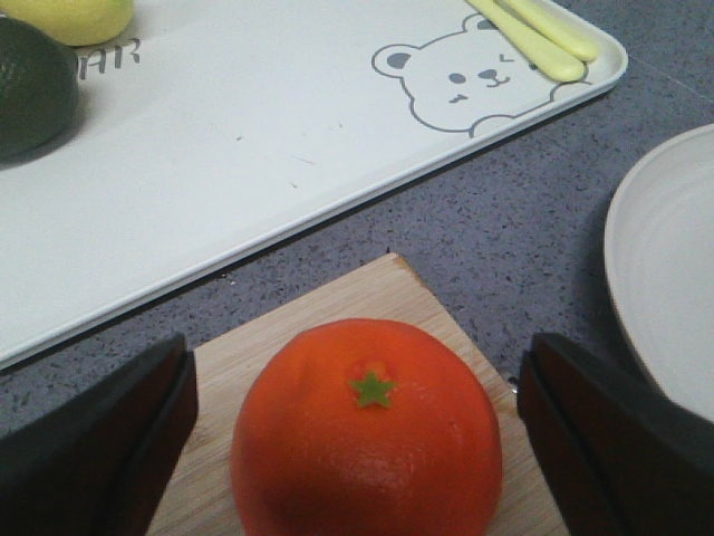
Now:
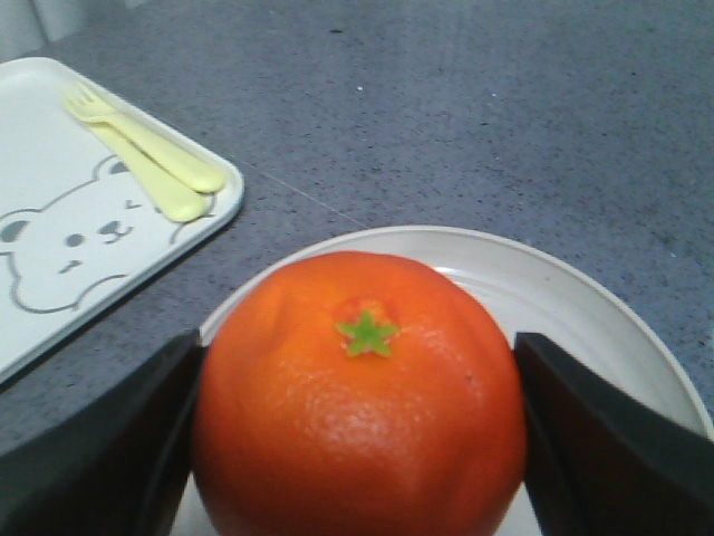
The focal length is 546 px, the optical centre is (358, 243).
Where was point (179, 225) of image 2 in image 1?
[556, 83]
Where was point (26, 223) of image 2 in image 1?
[407, 56]
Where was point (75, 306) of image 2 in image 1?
[470, 131]
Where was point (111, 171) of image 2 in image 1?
[479, 26]
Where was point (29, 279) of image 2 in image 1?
[422, 102]
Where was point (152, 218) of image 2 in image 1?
[527, 73]
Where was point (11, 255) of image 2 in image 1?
[402, 79]
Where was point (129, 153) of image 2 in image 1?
[496, 13]
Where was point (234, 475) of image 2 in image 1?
on the gripper
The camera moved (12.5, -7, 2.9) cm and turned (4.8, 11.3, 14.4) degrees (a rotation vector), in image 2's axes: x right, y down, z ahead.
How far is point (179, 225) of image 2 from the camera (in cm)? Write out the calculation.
Match in image 1: (556, 83)
Lens distortion: small
With the camera's turn undone = (556, 83) rotated by (-4.8, -11.3, -14.4) degrees = (402, 109)
Disparity in x = 402 - 179 = 223 px
Pixels from centre = 402 - 358 = 44 px
Depth = (focal length * move right - pixels from centre * move ahead) / disparity = (546 * 12.5 - 44 * 2.9) / 223 = (6825 - 127.6) / 223 = 6697.4 / 223 = 30.0 cm
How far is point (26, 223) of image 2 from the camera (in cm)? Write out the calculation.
Match in image 1: (407, 56)
Lens distortion: small
With the camera's turn undone = (407, 56) rotated by (-4.8, -11.3, -14.4) degrees = (258, 111)
Disparity in x = 258 - 26 = 232 px
Pixels from centre = 258 - 358 = -100 px
Depth = (focal length * move right - pixels from centre * move ahead) / disparity = (546 * 12.5 - (-100) * 2.9) / 232 = (6825 - (-290)) / 232 = 7115 / 232 = 30.7 cm
